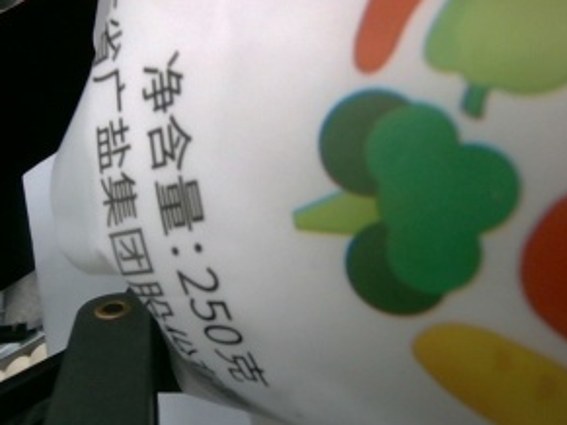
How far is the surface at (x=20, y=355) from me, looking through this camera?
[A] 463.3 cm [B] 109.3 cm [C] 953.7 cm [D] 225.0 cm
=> B
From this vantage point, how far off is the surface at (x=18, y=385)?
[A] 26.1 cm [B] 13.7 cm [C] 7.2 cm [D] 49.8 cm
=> C
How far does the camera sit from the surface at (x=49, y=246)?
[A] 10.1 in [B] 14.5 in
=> A
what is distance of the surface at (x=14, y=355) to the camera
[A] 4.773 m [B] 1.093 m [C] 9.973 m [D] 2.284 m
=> B
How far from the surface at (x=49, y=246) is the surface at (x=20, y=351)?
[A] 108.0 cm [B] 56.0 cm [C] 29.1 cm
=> A
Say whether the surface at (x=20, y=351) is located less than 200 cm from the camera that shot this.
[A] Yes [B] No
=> A
